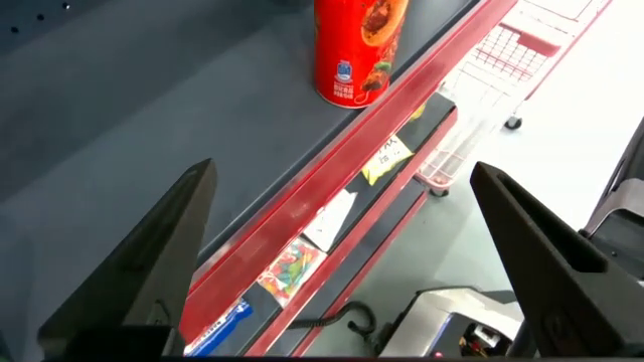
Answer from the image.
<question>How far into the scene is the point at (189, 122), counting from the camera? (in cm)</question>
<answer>27.4 cm</answer>
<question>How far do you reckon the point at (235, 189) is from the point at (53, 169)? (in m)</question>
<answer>0.145 m</answer>
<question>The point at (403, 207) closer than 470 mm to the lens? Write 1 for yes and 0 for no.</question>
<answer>0</answer>
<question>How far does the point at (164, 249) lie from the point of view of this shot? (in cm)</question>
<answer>8.5 cm</answer>
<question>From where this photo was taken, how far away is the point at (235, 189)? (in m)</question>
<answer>0.243 m</answer>
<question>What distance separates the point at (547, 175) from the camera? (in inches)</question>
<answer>54.3 in</answer>
